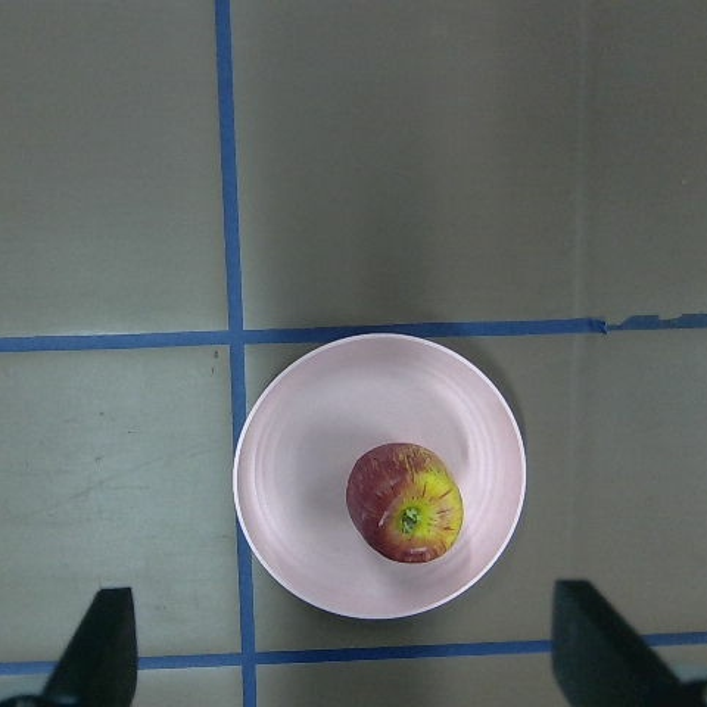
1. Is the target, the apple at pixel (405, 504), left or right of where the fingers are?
right
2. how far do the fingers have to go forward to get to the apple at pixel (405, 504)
24.8 centimetres
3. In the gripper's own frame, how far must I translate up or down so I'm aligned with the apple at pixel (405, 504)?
down 5.9 centimetres
